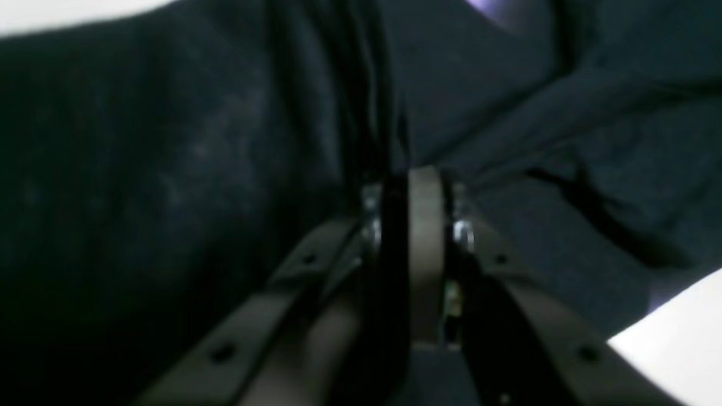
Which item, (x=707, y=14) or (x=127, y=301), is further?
(x=707, y=14)

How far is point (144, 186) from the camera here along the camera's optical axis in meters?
0.156

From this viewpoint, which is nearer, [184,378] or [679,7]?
[184,378]

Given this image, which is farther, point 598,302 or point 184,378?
point 598,302

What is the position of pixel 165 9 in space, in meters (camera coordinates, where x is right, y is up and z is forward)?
(-0.074, 0.074, 0.168)

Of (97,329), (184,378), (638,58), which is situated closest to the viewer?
(184,378)

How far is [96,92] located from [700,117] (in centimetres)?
26.4

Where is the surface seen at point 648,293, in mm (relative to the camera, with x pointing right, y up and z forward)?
(126, -40, 169)

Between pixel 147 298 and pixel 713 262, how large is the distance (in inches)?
9.14

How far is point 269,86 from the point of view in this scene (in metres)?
0.164

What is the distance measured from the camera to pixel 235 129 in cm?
16.1

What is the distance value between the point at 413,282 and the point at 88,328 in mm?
104

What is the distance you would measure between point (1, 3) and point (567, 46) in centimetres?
22.8

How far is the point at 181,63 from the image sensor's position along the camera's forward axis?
0.163 m

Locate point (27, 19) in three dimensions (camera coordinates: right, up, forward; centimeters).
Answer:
(-12.2, 6.7, 16.5)

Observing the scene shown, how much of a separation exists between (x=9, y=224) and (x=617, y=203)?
0.229 metres

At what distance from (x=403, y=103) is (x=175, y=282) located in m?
0.099

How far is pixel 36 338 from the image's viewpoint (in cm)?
13.5

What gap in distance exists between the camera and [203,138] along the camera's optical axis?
15.9cm

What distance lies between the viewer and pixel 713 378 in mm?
168

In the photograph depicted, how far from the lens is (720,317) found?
17.2cm

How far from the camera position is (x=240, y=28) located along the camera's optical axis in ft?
0.551

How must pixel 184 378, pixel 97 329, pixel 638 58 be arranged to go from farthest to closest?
pixel 638 58 > pixel 97 329 > pixel 184 378
